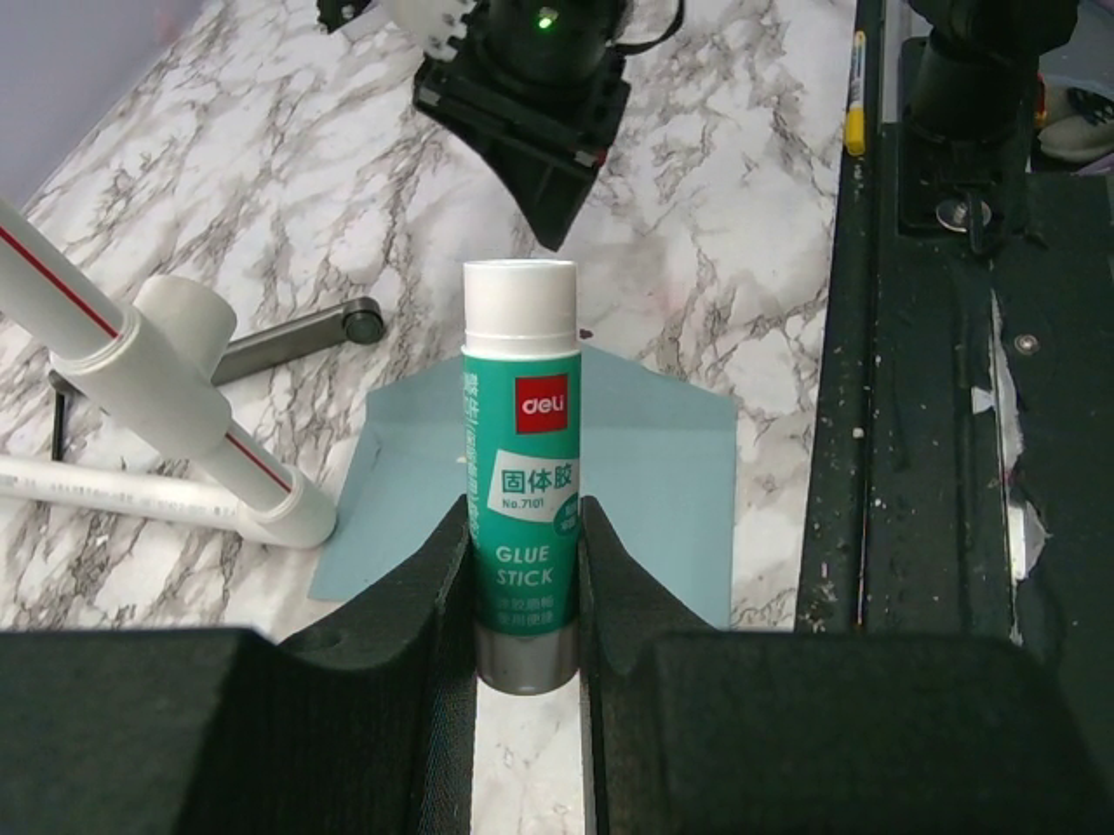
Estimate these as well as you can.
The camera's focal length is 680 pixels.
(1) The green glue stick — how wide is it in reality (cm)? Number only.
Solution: 2
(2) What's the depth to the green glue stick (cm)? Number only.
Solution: 11
